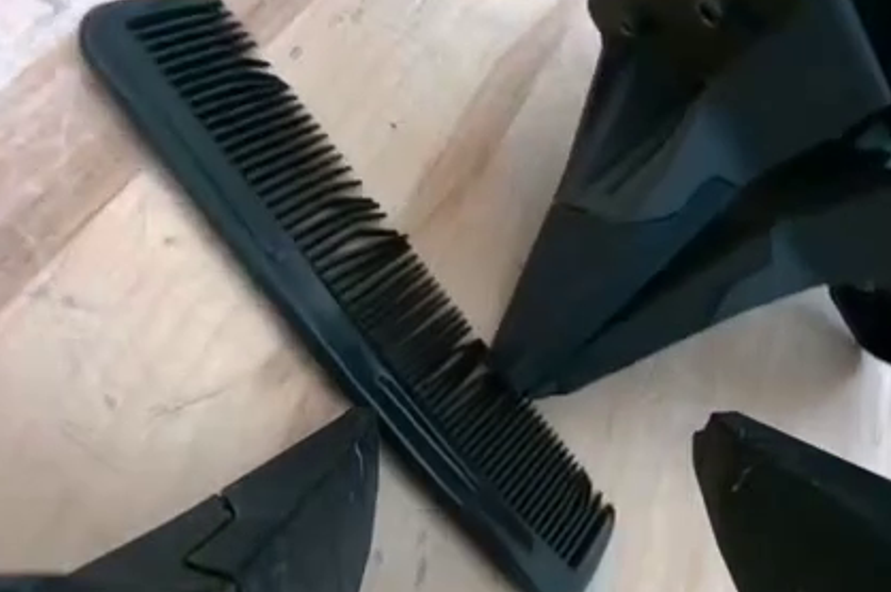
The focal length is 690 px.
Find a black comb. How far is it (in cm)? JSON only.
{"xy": [220, 118], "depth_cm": 11.7}
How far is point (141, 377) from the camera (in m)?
0.10
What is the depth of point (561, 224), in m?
0.12
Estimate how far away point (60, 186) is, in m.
0.10
